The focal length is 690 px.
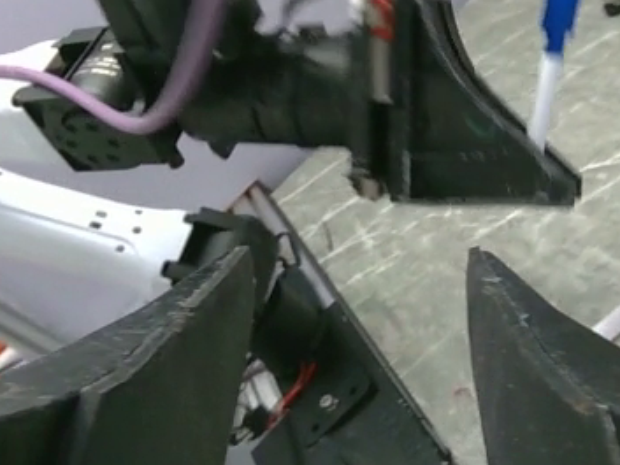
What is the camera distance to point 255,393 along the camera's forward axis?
24.12 inches

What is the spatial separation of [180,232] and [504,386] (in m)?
0.440

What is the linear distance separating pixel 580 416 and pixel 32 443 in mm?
50

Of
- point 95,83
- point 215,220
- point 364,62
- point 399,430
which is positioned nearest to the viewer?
point 364,62

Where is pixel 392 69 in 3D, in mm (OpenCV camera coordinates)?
(38, -75, 309)

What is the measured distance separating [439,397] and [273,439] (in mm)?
152

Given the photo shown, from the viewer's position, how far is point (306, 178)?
79.5cm

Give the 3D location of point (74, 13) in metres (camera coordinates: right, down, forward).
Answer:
(-0.237, -0.222, 0.708)

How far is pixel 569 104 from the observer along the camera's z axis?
572 mm

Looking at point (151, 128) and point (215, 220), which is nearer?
point (151, 128)

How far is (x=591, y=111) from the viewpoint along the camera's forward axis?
549 millimetres

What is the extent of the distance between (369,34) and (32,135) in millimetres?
212

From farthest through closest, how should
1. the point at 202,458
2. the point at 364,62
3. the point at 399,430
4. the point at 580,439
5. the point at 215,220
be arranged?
the point at 215,220 → the point at 399,430 → the point at 364,62 → the point at 202,458 → the point at 580,439

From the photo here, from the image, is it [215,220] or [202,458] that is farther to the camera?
[215,220]

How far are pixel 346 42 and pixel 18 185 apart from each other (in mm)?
311

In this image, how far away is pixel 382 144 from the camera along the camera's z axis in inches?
12.78

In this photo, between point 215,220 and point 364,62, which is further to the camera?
point 215,220

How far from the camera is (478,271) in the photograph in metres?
0.138

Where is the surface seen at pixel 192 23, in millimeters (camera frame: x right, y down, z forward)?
(-54, -97, 320)

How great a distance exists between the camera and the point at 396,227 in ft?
2.071

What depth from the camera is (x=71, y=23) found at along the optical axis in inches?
28.00

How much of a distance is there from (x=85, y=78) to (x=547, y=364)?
1.070ft

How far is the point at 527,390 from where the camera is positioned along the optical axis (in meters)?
0.090
